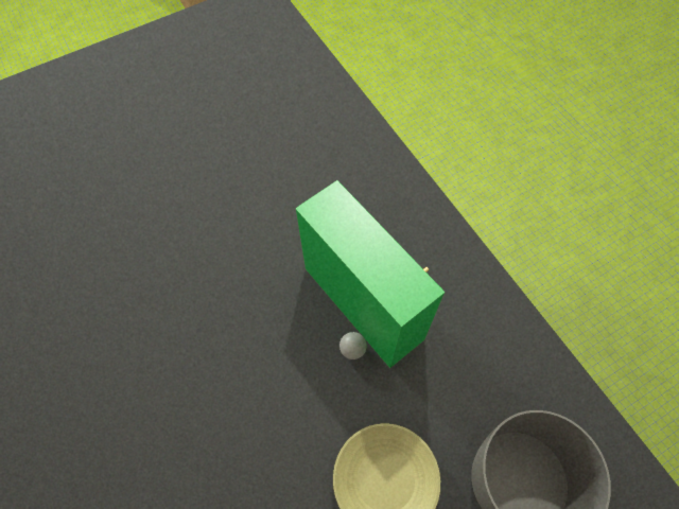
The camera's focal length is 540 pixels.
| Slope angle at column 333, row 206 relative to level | 0 degrees |
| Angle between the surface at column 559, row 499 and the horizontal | 1 degree |
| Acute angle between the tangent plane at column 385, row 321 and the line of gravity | 0 degrees |
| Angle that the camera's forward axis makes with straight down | 27 degrees |
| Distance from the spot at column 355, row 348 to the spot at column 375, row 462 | 0.157 m |
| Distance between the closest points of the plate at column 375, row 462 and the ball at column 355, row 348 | 0.097 m |
